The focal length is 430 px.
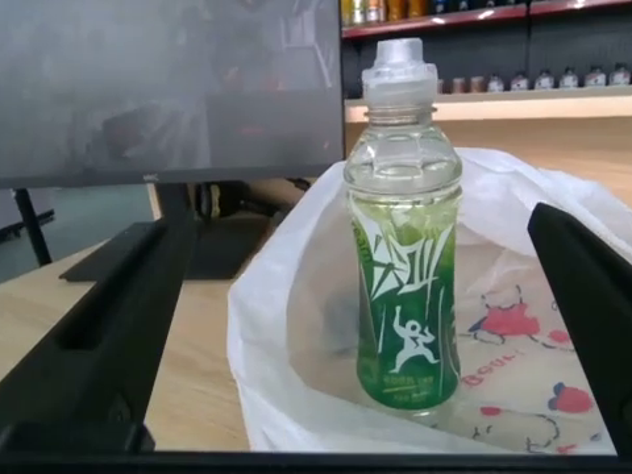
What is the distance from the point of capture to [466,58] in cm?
177.8

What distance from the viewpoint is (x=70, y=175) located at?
56.7 cm

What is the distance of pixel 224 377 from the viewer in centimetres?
35.7

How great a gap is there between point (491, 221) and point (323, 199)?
0.176 meters

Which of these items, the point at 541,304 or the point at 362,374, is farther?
the point at 541,304

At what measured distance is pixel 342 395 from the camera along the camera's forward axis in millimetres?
295

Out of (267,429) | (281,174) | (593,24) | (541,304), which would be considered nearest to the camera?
(267,429)

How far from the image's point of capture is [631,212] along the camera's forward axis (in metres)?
0.323

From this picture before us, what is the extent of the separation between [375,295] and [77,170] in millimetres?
477

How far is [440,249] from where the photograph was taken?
233 millimetres

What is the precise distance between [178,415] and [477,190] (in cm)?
29.5

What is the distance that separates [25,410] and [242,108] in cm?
48.8

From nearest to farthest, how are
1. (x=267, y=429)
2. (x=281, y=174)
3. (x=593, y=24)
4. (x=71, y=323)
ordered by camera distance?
1. (x=71, y=323)
2. (x=267, y=429)
3. (x=281, y=174)
4. (x=593, y=24)

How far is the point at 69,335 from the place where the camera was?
0.080 meters

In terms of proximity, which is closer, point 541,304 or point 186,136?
point 541,304

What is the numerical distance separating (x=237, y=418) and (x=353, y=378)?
3.44 inches

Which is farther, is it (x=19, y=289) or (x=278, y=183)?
(x=278, y=183)

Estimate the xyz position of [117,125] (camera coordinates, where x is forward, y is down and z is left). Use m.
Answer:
(0.548, -0.138, 0.246)

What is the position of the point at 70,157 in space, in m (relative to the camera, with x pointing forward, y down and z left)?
(0.562, -0.101, 0.312)

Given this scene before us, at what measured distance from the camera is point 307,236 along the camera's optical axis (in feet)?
0.796

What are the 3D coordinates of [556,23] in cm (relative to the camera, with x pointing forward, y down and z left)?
(161.0, -81.5, -91.3)

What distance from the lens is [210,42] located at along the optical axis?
51.4 centimetres

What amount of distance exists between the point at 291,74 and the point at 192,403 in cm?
36.0
